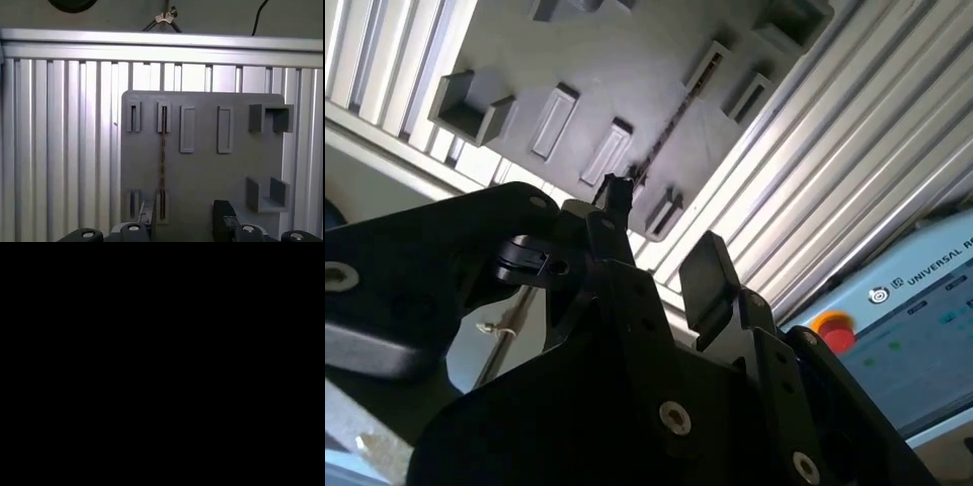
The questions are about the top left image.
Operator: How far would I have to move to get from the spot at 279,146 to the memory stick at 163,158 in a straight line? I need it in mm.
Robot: 150 mm
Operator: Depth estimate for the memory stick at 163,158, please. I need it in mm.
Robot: 328 mm
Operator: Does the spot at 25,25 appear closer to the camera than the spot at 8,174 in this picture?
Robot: no
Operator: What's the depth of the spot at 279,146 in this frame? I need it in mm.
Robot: 340 mm
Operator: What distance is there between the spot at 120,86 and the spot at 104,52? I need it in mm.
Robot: 45 mm
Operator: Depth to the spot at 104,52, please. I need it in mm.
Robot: 331 mm
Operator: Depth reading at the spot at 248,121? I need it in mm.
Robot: 335 mm
